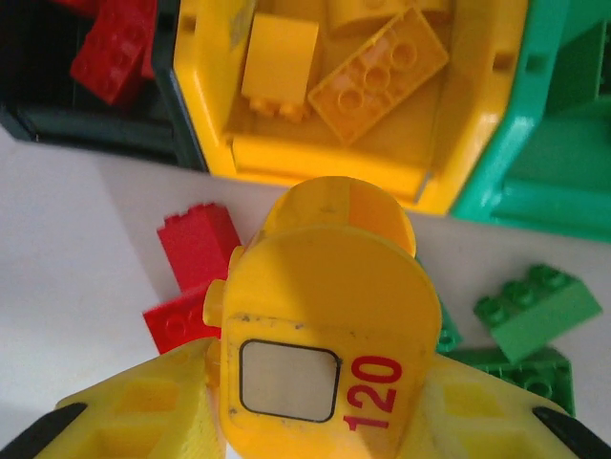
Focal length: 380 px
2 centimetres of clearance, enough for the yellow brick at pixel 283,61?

no

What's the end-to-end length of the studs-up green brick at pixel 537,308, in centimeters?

It measures roughly 4.7 centimetres.

